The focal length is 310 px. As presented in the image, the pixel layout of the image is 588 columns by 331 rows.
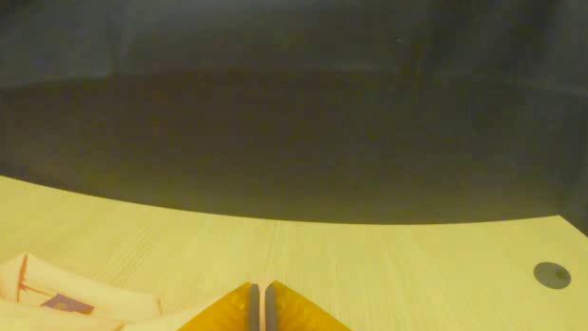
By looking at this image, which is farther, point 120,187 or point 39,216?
point 120,187

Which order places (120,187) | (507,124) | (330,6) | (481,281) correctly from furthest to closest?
(120,187) > (507,124) > (330,6) > (481,281)

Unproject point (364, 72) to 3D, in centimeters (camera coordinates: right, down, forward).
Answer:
(7.2, -10.5, 28.7)

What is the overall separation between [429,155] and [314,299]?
8.22 inches

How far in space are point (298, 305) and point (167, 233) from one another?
0.728ft

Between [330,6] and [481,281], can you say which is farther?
[330,6]

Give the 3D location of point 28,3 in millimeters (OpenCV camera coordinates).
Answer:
(-407, -286, 269)

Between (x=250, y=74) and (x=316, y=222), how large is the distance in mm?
202

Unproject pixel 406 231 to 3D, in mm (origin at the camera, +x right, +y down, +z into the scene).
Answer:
(128, 84, 322)

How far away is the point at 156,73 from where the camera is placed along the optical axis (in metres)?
0.299

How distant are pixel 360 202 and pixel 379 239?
5.5cm

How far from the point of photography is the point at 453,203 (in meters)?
0.336

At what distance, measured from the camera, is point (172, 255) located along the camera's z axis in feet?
0.847

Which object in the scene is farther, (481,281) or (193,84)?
(193,84)

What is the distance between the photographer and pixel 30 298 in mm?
150

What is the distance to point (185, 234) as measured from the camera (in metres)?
0.295

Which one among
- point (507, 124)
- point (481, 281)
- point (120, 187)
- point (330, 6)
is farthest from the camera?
point (120, 187)

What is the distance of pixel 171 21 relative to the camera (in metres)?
0.281

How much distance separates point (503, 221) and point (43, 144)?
65.6cm

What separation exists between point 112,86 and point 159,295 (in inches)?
10.61

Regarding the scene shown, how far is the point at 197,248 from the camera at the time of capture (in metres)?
0.273

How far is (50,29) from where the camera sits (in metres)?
0.284

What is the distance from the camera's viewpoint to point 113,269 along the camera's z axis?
22.2cm
